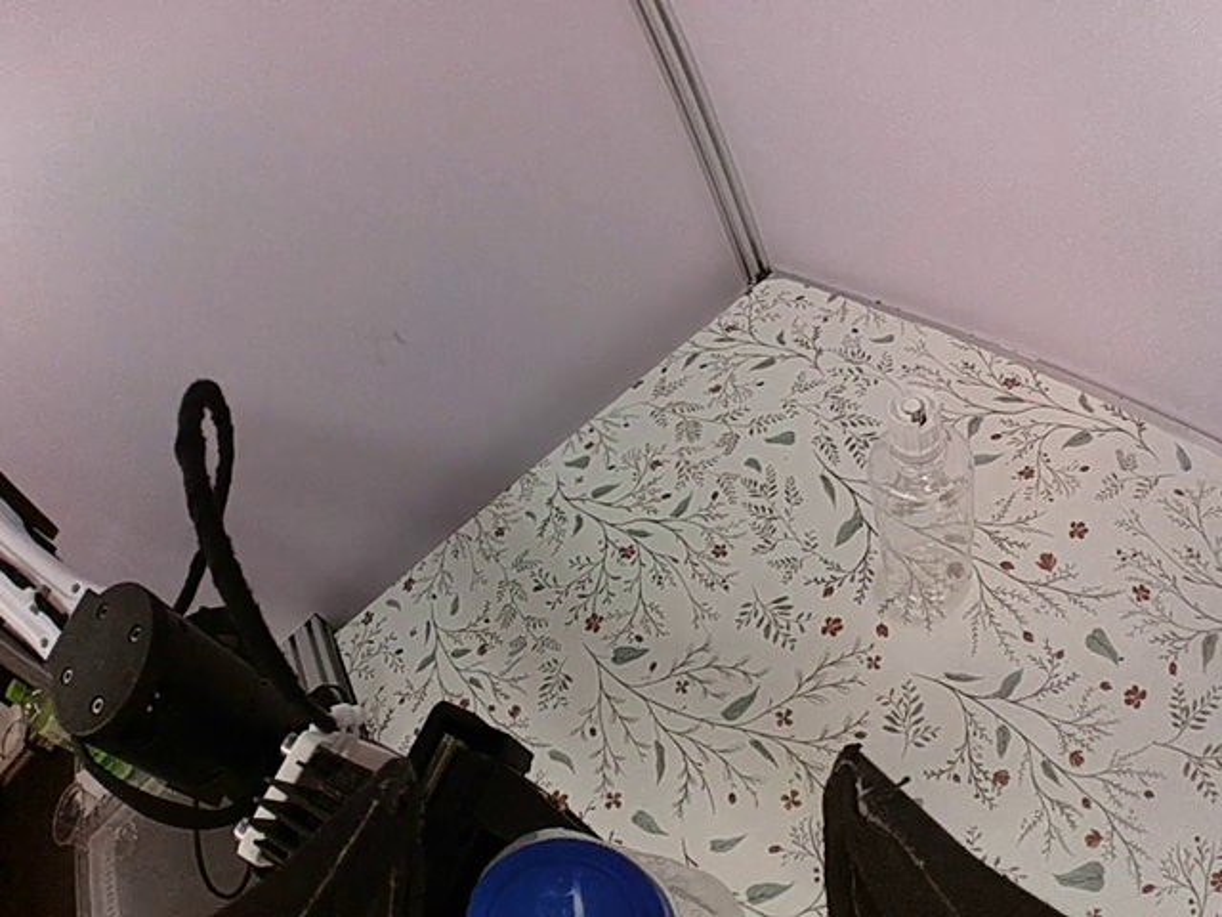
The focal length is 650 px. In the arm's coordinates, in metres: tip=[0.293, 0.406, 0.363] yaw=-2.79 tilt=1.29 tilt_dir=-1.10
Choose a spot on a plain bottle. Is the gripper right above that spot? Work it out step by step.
Plain bottle: at (921, 501)
Spot straight below the gripper: below the image
Error right in the image ≈ 0.115 m
Error up in the image ≈ 0.264 m
Image right, in the arm's axes = (cos(yaw), sin(yaw)) = (cos(-2.79), sin(-2.79)) = (-0.939, -0.344)
Image up, in the arm's axes = (-sin(yaw), cos(yaw)) = (0.344, -0.939)
Move = error right × image right + error up × image up = 0.115 × (-0.939, -0.344) + 0.264 × (0.344, -0.939) = (-0.017, -0.287) m
New position = tip + move = (0.293, 0.406) + (-0.017, -0.287) = (0.276, 0.119) m
Length of the move = √((-0.017)² + (-0.287)²) = 0.288 m
Lined up (within 0.02 m)? 0.288 ≥ 0.02, so no
